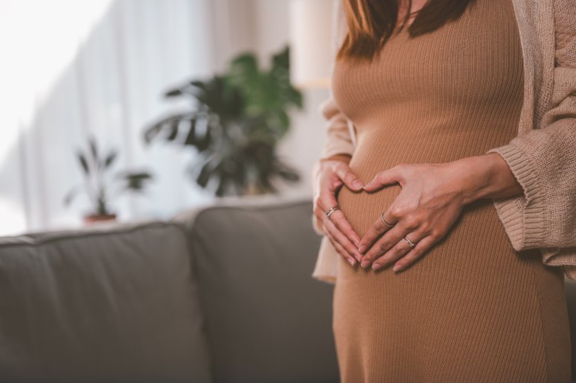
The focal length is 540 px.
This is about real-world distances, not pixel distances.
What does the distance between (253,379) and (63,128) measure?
2264mm

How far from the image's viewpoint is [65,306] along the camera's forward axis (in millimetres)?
1076

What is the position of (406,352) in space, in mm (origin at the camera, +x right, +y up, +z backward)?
(167, -227, -758)

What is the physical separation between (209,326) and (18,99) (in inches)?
85.0

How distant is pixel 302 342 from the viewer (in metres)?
1.32

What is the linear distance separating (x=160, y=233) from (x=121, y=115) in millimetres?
2134

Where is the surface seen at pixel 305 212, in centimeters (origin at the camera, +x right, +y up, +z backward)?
(5, -6, -150)

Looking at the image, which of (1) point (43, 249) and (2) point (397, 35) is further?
(1) point (43, 249)

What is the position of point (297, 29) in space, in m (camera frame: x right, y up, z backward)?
(0.04, 0.72, -2.38)

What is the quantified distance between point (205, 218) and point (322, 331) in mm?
409

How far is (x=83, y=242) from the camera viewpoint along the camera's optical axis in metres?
1.18

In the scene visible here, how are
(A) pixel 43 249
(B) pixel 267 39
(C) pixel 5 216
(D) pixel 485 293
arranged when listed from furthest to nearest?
1. (B) pixel 267 39
2. (C) pixel 5 216
3. (A) pixel 43 249
4. (D) pixel 485 293

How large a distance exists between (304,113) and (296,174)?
54cm

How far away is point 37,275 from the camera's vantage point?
107 cm

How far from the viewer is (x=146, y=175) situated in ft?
8.34

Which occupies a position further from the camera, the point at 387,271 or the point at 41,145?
the point at 41,145

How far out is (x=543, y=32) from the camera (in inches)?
30.8

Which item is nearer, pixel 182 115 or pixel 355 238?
pixel 355 238

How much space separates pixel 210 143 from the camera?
290 cm

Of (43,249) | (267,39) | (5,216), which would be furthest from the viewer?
(267,39)

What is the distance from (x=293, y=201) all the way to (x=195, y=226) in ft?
1.09

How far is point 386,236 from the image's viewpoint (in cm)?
77

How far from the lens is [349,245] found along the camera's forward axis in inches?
32.4
